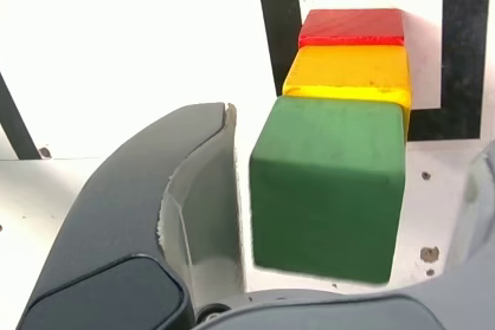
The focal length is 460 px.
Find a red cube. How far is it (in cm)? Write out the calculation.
Position in the image: (352, 27)
Edges: (300, 29), (403, 26)
Apparent size = √((403 − 300)² + (29 − 26)²) = 103 px
True size ≈ 4.0 cm
Distance = focal length × true size ÷ apparent size = 460 × 4.0 ÷ 103 = 17.9 cm
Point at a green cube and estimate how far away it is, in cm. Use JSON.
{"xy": [330, 186], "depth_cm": 11.2}
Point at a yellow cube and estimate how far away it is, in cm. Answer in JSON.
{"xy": [347, 75], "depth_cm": 15.1}
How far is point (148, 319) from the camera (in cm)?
6.4
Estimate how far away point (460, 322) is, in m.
0.056
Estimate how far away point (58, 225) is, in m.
0.347
